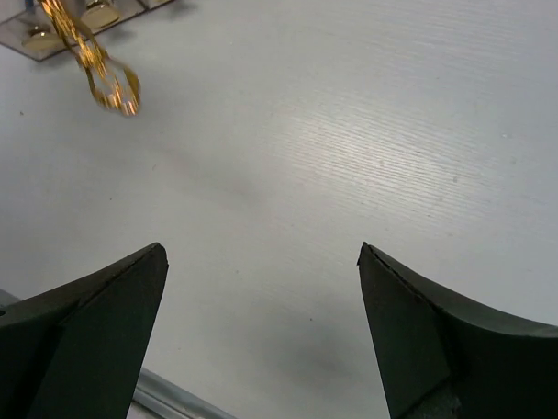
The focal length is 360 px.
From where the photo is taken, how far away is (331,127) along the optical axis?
1.120 ft

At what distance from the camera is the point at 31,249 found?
16.54 inches

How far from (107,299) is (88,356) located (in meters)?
0.01

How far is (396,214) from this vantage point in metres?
0.32

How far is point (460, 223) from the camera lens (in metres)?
0.31

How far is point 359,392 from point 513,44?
333 mm

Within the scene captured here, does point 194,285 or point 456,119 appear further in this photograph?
point 194,285

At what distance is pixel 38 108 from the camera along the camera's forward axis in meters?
0.43

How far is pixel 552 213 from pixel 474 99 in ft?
0.38

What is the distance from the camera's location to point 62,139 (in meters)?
0.42

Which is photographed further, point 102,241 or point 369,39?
point 102,241

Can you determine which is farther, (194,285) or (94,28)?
(94,28)

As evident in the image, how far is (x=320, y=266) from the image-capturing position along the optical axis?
0.34m

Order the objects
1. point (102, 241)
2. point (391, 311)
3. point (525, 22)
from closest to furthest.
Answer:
point (391, 311)
point (525, 22)
point (102, 241)

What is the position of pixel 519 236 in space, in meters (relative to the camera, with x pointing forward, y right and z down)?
(0.297, 0.201, 0.023)

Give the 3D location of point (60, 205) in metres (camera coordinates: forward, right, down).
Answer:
(0.413, -0.254, -0.005)

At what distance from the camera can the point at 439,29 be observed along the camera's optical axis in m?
0.32

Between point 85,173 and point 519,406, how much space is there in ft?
1.45

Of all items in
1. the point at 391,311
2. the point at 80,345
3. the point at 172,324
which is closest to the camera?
the point at 80,345

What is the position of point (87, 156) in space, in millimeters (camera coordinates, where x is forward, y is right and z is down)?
(408, -219, -60)

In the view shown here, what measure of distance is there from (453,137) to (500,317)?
0.899ft

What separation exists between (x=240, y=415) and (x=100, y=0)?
43.9 cm

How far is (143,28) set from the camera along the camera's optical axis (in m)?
0.40
